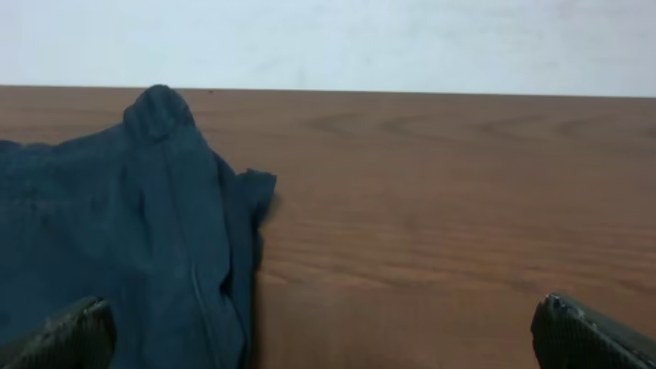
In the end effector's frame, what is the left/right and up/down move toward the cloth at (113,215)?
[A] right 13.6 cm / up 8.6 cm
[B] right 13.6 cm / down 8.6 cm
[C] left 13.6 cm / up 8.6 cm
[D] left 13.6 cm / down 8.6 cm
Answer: D
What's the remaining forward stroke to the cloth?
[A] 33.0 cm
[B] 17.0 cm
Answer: B
